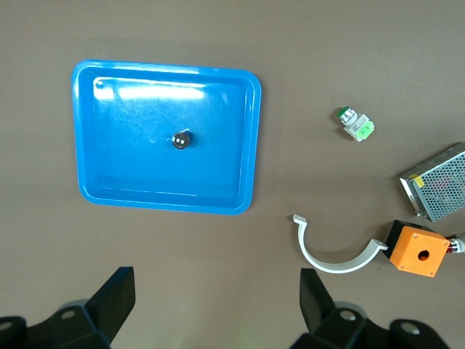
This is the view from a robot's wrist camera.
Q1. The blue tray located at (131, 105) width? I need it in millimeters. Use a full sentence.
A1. The physical width of the blue tray located at (131, 105) comes out to 331 millimeters.

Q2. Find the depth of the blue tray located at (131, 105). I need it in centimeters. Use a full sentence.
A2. The blue tray located at (131, 105) appears at a camera distance of 52.2 centimeters.

